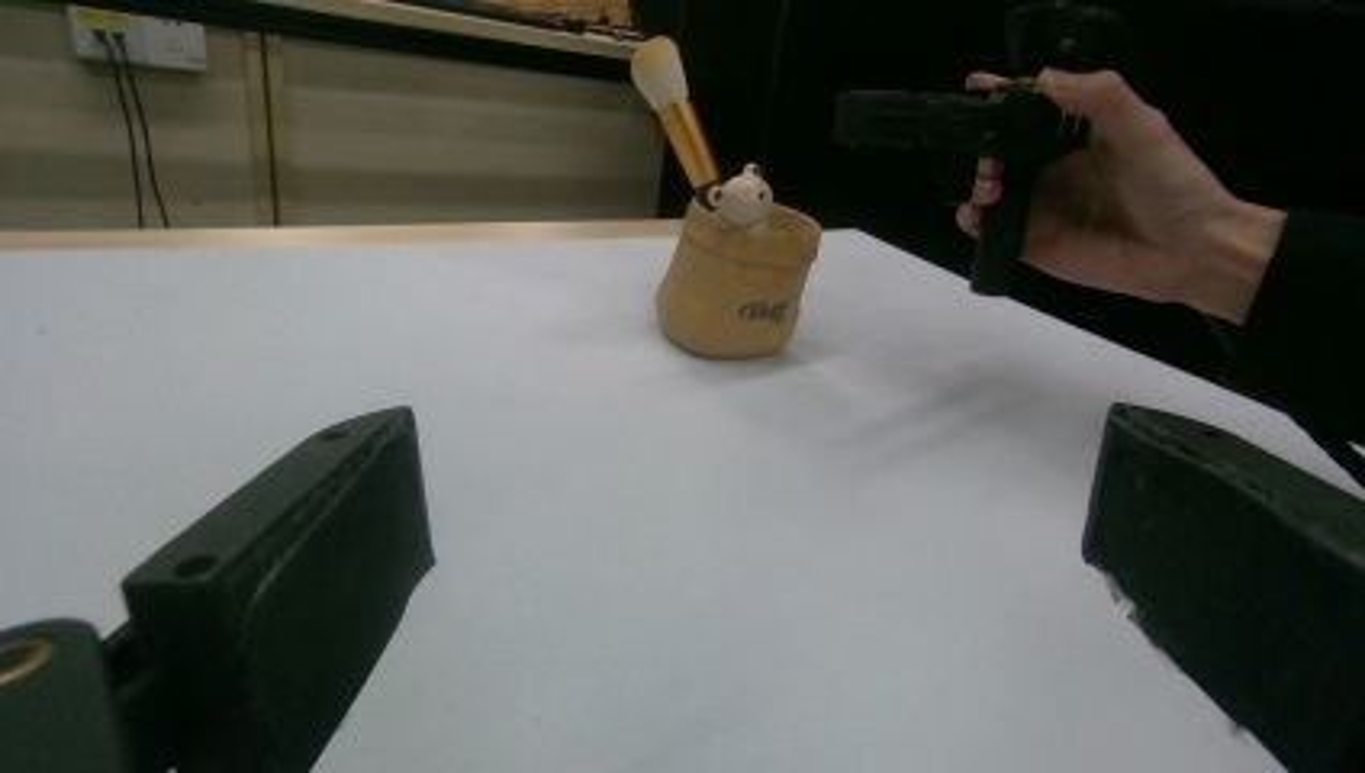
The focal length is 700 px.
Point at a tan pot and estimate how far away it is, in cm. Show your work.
Pixel: (725, 301)
Edge pixels: (670, 260), (800, 297)
Size in the image = √((800 - 670)² + (297 - 260)²) = 135 px
Physical size ≈ 7.5 cm
Distance from the camera = focal length × physical size / size in the image = 700 × 7.5 / 135 = 38.9 cm
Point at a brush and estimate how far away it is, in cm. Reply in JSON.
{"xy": [655, 62], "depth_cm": 34.7}
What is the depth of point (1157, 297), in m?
0.352
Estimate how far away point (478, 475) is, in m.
0.260
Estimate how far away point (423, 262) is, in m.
0.432
